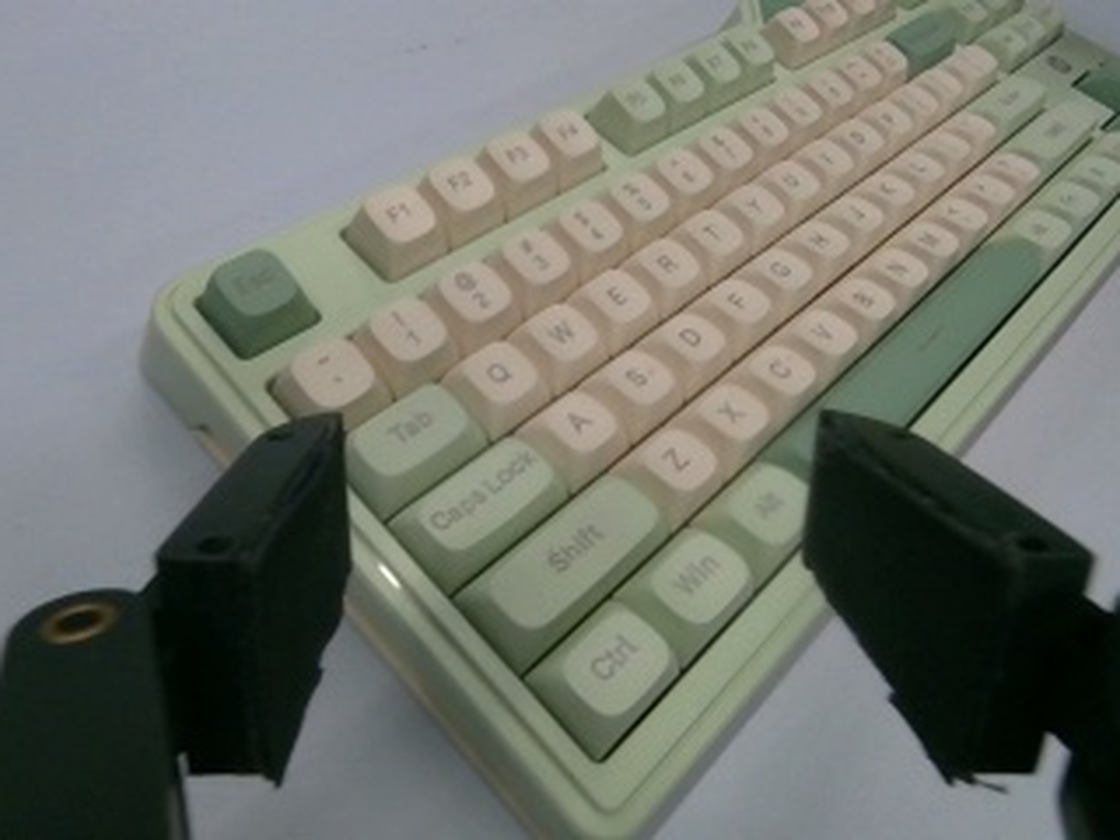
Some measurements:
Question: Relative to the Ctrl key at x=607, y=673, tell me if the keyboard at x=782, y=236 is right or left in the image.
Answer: right

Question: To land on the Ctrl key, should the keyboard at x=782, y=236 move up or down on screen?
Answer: down

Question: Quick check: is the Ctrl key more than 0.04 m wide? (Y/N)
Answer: N

